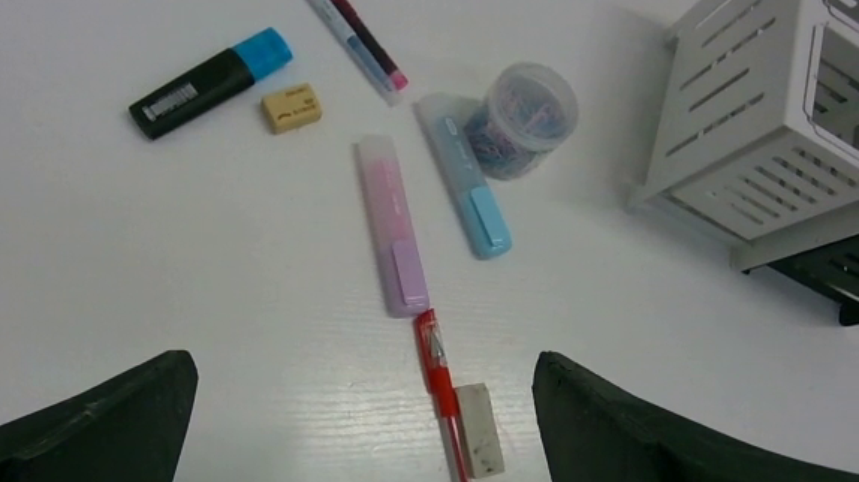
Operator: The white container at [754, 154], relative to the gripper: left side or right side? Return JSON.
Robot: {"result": "right"}
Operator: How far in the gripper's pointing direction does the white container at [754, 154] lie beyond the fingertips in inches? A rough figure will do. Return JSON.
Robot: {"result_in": 8}
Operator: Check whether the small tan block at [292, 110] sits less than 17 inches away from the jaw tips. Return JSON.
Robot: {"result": true}
